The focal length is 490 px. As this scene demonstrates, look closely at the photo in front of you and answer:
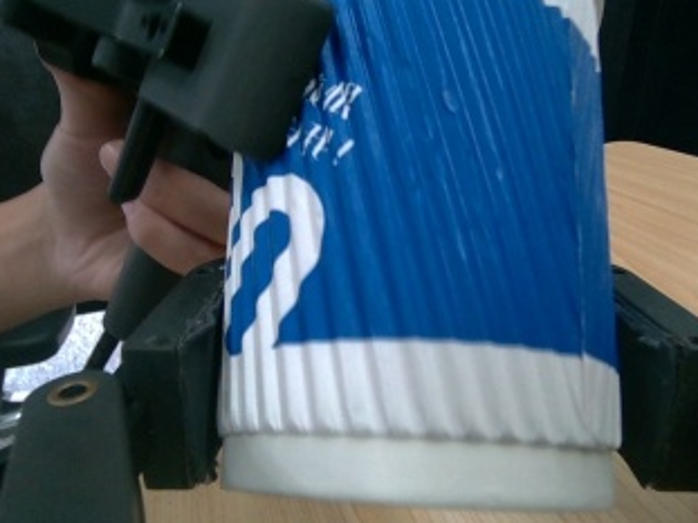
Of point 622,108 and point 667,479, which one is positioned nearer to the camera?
point 667,479

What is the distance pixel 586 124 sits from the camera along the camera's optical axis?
0.076 m

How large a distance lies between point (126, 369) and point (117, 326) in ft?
0.371

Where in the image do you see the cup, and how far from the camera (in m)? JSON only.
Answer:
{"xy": [416, 216], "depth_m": 0.058}

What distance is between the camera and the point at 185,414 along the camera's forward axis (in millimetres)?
67

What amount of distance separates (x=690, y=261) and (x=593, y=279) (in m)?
0.333

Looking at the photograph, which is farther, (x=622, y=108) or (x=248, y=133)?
(x=622, y=108)

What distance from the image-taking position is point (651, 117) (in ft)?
4.379

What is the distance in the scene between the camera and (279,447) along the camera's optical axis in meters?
0.059

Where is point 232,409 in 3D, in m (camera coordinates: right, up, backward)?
(-0.015, -0.019, -0.064)

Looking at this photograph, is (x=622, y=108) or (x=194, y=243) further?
(x=622, y=108)

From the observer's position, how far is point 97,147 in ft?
0.538

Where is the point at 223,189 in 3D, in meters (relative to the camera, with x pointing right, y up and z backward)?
(-0.040, 0.023, -0.156)

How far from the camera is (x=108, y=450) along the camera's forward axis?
54 mm

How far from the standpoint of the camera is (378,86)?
6.6 centimetres

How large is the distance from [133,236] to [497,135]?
128 mm

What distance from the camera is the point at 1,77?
0.934 m
